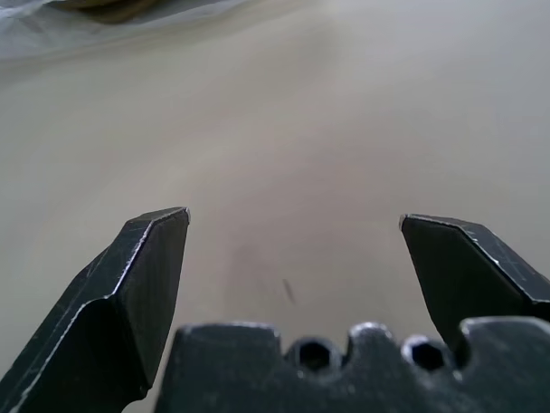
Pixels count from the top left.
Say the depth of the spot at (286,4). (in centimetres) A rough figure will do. 22 cm
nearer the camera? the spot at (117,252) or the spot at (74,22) the spot at (117,252)
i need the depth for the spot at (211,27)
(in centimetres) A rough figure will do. 22 cm
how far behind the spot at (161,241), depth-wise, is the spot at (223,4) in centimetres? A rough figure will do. 15 cm
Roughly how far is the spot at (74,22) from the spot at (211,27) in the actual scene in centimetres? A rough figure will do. 9 cm
